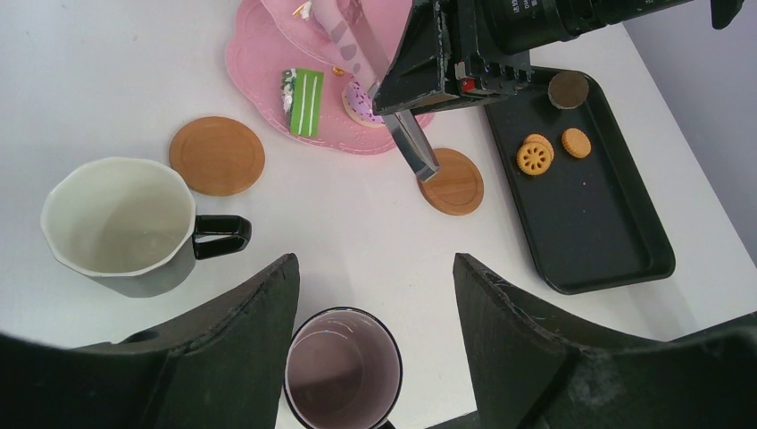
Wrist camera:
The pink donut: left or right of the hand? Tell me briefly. Left for the pink donut.
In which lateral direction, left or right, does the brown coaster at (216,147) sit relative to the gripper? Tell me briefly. I'm going with left.
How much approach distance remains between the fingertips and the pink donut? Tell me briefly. The pink donut is 0.303 metres ahead.
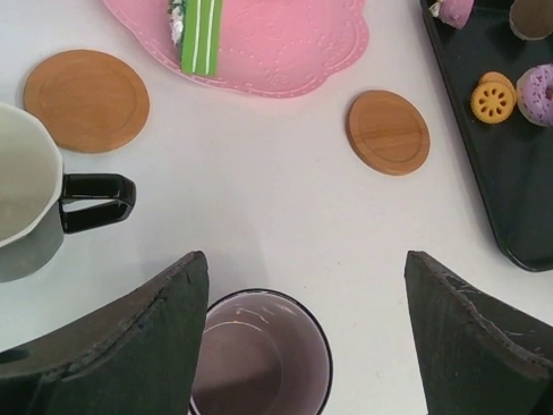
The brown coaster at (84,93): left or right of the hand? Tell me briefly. Left for the brown coaster at (84,93).
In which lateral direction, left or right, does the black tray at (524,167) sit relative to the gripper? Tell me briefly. I'm going with right.
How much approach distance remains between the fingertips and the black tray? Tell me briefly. The black tray is 0.283 metres ahead.
